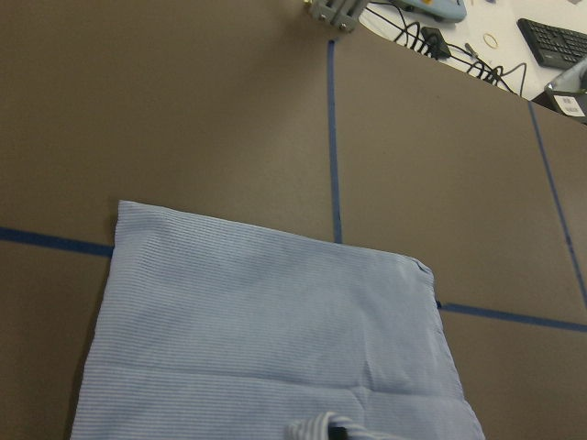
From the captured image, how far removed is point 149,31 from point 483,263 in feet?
1.569

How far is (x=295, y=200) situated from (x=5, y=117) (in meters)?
0.273

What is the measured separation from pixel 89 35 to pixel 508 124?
24.25 inches

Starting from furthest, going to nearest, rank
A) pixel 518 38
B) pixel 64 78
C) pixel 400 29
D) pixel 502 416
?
pixel 518 38 > pixel 400 29 > pixel 502 416 > pixel 64 78

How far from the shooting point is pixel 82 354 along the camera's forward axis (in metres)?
0.316

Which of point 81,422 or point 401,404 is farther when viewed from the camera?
point 401,404

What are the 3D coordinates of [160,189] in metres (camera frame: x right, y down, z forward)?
(-0.123, -0.031, 0.394)

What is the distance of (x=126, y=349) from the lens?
32.3 centimetres

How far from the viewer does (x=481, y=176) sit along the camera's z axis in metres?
0.606

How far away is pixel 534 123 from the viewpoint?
2.392 ft

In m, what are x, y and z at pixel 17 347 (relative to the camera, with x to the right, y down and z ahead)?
(-0.195, 0.089, 0.300)

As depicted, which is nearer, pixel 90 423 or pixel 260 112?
pixel 90 423

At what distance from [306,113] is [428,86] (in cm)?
23.8

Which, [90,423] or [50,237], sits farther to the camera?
[50,237]

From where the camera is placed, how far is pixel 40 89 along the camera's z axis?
0.385 metres

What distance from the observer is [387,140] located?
55.2 centimetres

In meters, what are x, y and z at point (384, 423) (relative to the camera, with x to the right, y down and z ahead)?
(0.082, 0.182, 0.387)

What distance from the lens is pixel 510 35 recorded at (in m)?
1.060

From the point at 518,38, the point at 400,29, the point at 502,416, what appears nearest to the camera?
the point at 502,416

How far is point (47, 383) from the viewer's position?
300 millimetres

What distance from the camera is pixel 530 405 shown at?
1.555ft

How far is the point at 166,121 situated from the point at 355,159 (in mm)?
222

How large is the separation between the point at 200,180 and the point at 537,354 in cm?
44.4
